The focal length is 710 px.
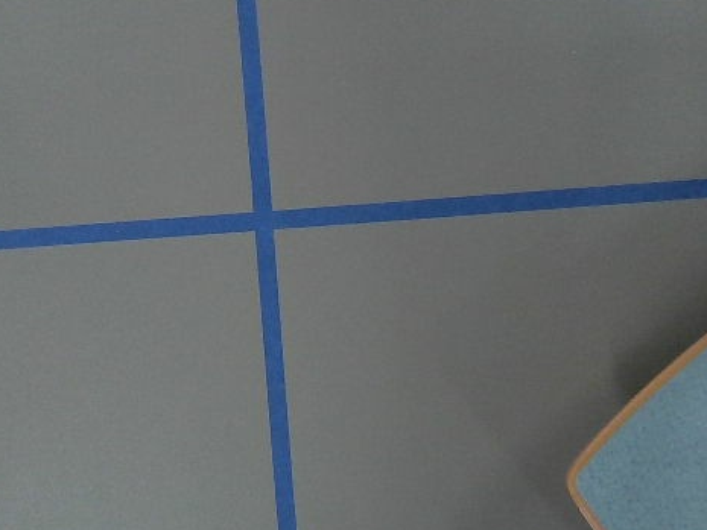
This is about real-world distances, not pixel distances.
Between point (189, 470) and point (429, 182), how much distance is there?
202 millimetres

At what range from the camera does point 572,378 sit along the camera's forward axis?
15.06 inches

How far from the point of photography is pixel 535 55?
375 millimetres

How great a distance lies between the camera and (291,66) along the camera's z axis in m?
0.372

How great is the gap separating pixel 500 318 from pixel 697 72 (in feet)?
0.534

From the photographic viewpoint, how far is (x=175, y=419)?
377mm

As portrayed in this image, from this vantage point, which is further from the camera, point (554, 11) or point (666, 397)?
point (554, 11)

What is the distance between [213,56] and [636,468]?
28.9cm

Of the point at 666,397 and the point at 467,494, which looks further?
the point at 467,494

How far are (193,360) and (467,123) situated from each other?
0.193 metres

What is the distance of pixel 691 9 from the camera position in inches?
14.80

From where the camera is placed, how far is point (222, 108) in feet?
1.220

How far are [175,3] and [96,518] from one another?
0.281 meters

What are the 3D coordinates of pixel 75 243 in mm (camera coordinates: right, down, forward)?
(-149, -11, 372)

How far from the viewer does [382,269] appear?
0.378 metres

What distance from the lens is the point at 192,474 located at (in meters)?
0.379

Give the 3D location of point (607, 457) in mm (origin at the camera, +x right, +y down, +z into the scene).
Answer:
(113, 86, 318)

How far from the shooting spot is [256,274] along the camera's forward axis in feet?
1.233

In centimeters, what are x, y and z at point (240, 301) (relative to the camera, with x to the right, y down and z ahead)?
(-6.0, 2.0, 37.6)

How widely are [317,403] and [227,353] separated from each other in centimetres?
5.6

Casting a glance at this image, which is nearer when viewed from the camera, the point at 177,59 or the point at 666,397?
the point at 666,397
